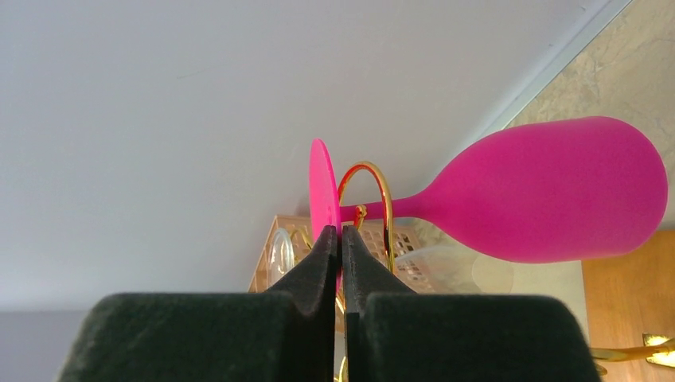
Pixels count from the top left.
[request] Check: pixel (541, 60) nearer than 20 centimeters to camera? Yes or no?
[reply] No
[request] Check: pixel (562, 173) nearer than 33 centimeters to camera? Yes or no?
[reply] Yes
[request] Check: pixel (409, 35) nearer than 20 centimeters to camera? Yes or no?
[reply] No
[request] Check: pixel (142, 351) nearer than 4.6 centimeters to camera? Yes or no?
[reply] Yes
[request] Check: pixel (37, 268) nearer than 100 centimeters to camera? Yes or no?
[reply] Yes
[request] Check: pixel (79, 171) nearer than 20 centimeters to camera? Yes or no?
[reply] No
